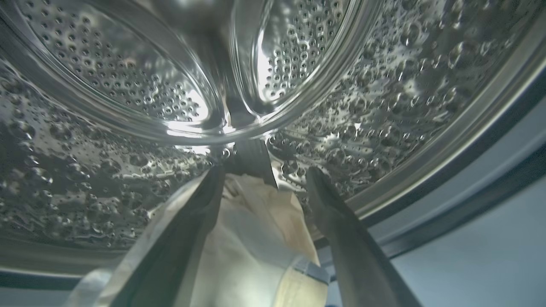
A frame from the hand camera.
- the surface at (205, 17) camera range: 28.3cm.
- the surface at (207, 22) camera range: 28.9cm.
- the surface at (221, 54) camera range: 32.1cm.
